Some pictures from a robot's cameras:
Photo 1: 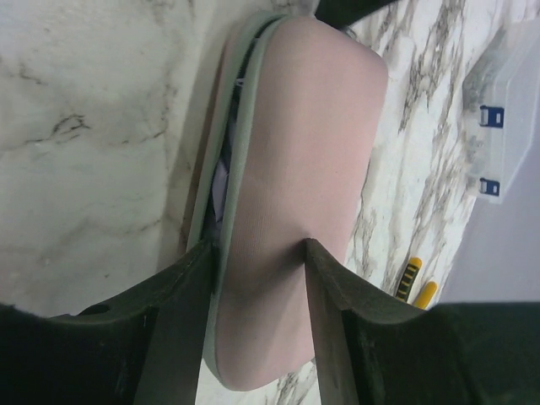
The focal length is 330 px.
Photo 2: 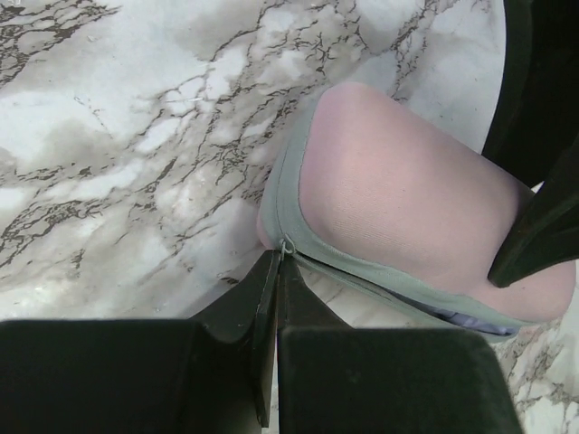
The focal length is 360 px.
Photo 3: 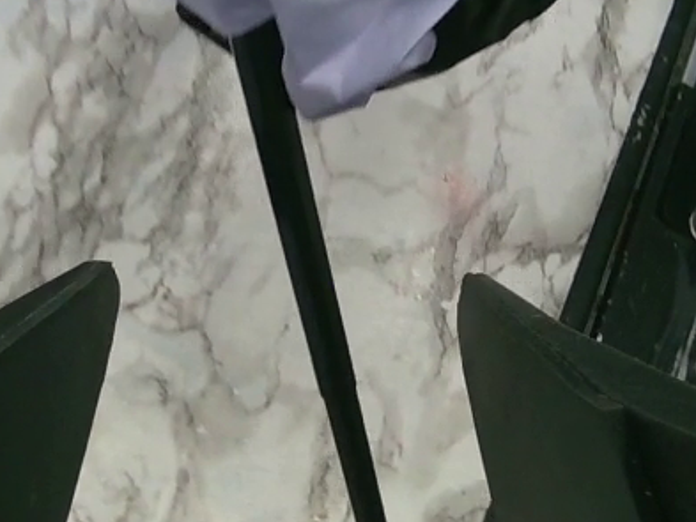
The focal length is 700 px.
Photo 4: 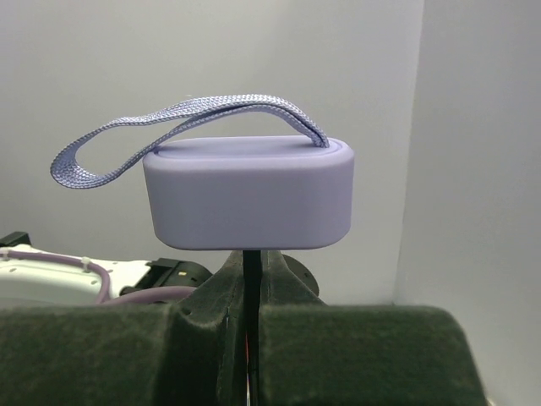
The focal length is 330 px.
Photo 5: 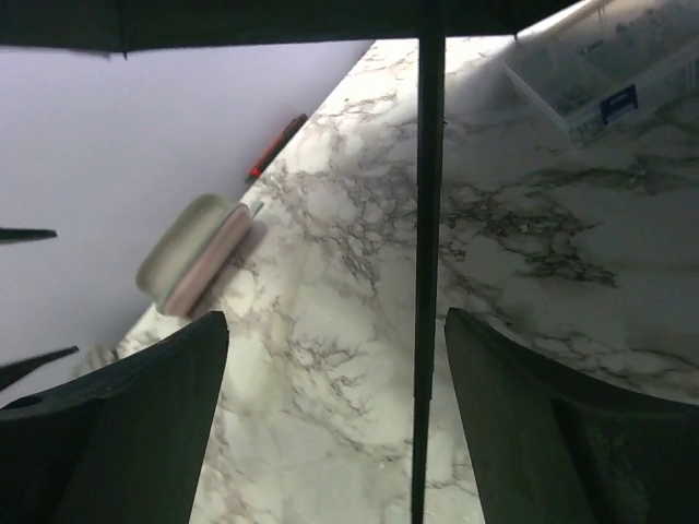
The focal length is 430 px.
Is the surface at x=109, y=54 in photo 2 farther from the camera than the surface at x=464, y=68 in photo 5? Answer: No.
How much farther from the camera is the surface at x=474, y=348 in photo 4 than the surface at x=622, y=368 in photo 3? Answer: 60.9 cm.
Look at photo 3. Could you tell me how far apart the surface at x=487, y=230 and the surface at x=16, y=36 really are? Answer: About 31.8 cm.
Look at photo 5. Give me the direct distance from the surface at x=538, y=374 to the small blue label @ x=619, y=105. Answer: About 34.1 cm.
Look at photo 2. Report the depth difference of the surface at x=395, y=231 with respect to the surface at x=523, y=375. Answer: About -10.7 cm.
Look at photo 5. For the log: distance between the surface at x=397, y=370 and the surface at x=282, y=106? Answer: About 56.0 cm.
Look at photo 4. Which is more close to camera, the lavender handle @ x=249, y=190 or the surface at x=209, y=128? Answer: The lavender handle @ x=249, y=190.
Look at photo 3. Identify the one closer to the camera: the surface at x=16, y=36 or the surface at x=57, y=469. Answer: The surface at x=57, y=469.
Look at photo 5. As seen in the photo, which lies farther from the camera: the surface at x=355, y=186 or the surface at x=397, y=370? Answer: The surface at x=355, y=186.
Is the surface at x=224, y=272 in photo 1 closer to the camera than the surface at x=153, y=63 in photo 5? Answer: Yes.
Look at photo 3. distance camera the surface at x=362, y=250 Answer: About 43.4 cm.
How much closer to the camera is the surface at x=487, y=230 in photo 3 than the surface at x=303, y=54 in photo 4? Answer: 22.0 cm.
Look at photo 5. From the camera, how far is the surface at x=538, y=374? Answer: About 8.7 cm.
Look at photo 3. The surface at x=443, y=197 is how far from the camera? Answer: About 45.3 cm.
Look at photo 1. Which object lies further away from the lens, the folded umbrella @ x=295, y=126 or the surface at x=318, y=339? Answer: The folded umbrella @ x=295, y=126.
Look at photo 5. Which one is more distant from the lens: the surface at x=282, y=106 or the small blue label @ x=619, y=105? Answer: The surface at x=282, y=106.
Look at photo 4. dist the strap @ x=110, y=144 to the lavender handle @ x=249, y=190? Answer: About 67.0 cm.
